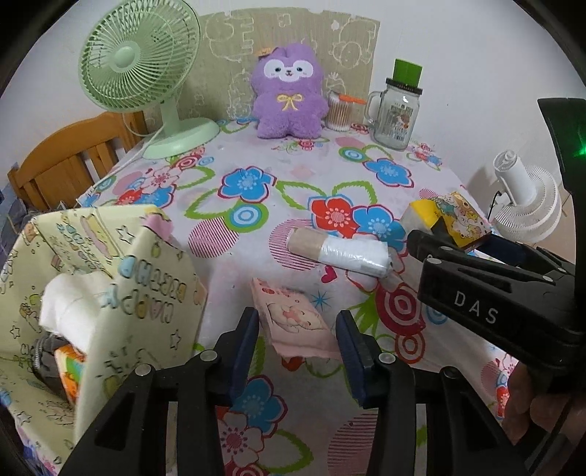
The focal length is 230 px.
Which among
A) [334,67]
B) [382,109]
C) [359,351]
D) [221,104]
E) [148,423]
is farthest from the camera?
[221,104]

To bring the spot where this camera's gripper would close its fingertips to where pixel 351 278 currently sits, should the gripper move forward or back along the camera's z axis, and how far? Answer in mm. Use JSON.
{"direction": "forward", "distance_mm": 66}

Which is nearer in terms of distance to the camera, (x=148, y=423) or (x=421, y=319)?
(x=148, y=423)

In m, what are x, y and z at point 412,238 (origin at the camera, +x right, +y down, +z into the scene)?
(0.082, -0.012, 0.141)

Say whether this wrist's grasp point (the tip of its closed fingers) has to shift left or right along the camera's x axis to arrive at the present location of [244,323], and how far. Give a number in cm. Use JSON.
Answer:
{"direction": "left", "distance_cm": 2.4}

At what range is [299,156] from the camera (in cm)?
32.8

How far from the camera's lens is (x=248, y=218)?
23.7cm

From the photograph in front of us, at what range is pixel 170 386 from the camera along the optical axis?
6.1cm

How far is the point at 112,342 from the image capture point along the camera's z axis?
64 millimetres

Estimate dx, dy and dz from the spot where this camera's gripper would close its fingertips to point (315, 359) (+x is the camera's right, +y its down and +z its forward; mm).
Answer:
(15, 41, 21)

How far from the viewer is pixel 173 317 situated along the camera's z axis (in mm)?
117

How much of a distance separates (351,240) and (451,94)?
0.564 m

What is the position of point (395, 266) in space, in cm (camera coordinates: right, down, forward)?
(9.8, 1.1, 20.6)

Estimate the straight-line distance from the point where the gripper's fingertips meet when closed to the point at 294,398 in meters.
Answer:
0.064

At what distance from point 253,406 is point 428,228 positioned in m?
0.170

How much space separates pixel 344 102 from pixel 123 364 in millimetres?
459

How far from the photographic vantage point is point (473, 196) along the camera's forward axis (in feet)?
2.035

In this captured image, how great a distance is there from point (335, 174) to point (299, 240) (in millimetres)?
152

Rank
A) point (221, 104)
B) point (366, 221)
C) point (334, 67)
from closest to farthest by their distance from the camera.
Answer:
point (366, 221) < point (334, 67) < point (221, 104)

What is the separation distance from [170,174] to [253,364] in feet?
1.002

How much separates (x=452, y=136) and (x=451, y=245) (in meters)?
0.610

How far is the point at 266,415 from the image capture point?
124mm

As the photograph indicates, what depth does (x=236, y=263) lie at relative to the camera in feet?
0.659

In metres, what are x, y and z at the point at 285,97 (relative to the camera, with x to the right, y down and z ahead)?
(-0.017, -0.275, 0.320)

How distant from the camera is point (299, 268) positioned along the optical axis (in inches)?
7.89

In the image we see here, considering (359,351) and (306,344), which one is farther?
(306,344)

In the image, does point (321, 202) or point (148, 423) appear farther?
point (321, 202)
